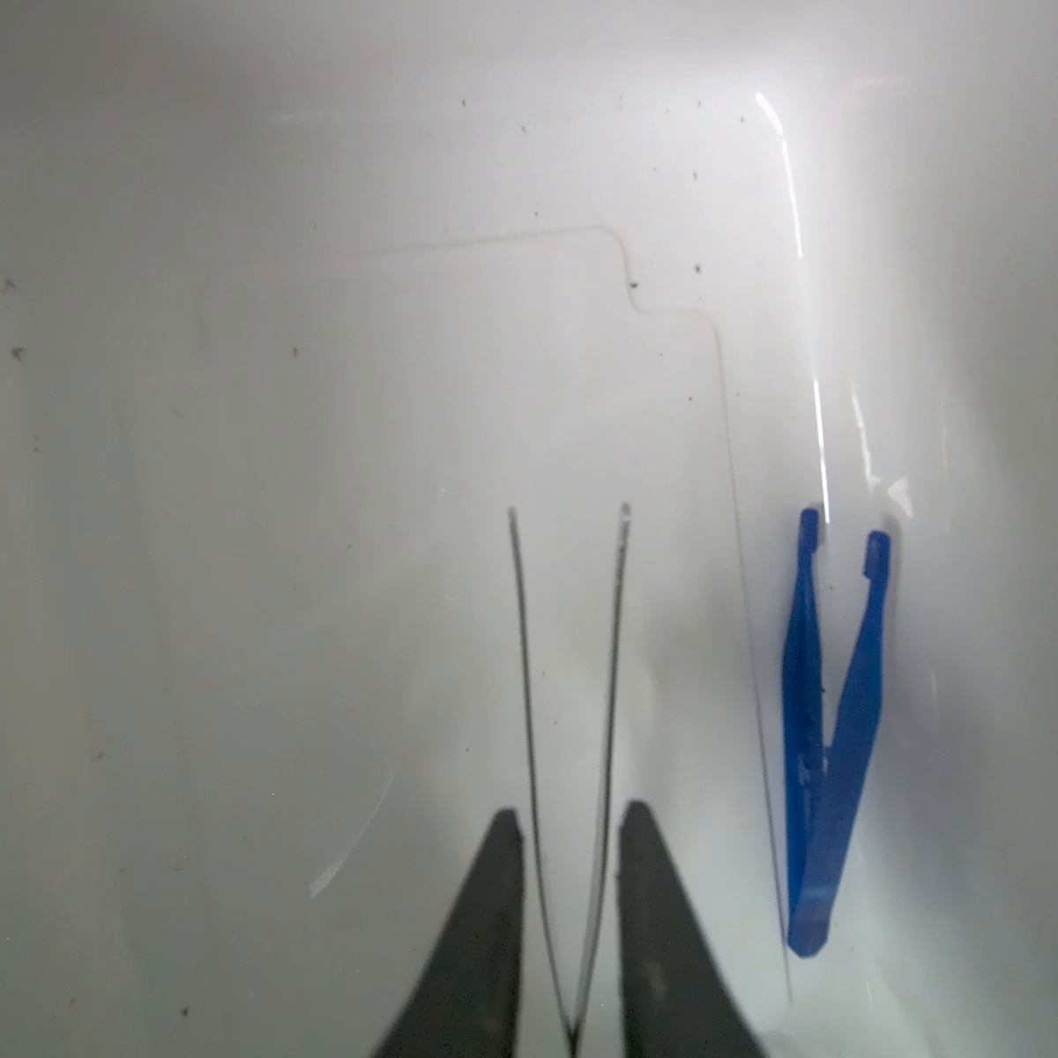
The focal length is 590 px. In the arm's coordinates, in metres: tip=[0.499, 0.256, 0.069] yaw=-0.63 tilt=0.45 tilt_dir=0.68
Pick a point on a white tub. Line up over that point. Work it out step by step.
White tub: pixel (206, 295)
Spot straight below the gripper: (529, 729)
Gap right in the image ~ -0.070 m
Gap up in the image ~ 0.093 m
Image right, in the arm's axes = (cos(yaw), sin(yaw)) = (cos(-0.63), sin(-0.63)) = (0.808, -0.589)
Image up, in the arm's axes = (-sin(yaw), cos(yaw)) = (0.589, 0.808)
Move = gap right * image right + gap up * image up = -0.070 * (0.808, -0.589) + 0.093 * (0.589, 0.808) = (-0.002, 0.116) m
Target = tip + move = (0.499, 0.256) + (-0.002, 0.116) = (0.497, 0.372) m
Length of the move = sqrt((-0.002)**2 + 0.116**2) = 0.116 m
Lined up to begin with (within 0.02 m)? 0.116 >= 0.02, so no
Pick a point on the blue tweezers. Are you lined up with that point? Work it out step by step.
Blue tweezers: pixel (823, 769)
Spot straight below the gripper: (529, 729)
Gap right in the image ~ 0.073 m
Gap up in the image ~ -0.011 m
Image right, in the arm's axes = (cos(yaw), sin(yaw)) = (cos(-0.63), sin(-0.63)) = (0.808, -0.589)
Image up, in the arm's axes = (-sin(yaw), cos(yaw)) = (0.589, 0.808)
Move = gap right * image right + gap up * image up = 0.073 * (0.808, -0.589) + (-0.011) * (0.589, 0.808) = (0.053, -0.052) m
Target = tip + move = (0.499, 0.256) + (0.053, -0.052) = (0.552, 0.204) m
Length of the move = sqrt(0.053**2 + (-0.052)**2) = 0.074 m
Lined up (within 0.02 m)? 0.074 >= 0.02, so no
